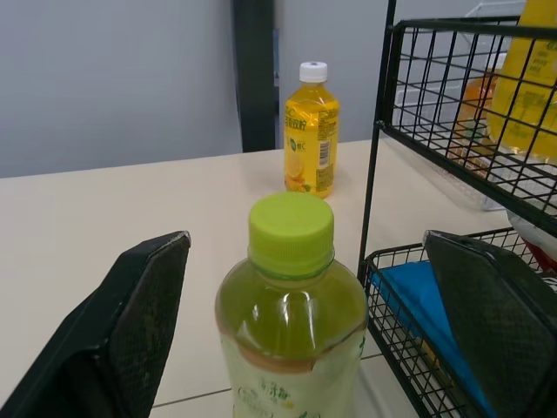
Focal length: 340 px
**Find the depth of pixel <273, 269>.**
11.7 cm.

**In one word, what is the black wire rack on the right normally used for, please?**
Storage

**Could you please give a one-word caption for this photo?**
Bottles

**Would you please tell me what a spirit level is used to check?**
Whether a surface is level

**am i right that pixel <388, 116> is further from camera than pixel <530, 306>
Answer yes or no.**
Yes.

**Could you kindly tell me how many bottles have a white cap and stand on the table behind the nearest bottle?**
There is one such bottle.

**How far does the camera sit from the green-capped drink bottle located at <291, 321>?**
12.1 cm.

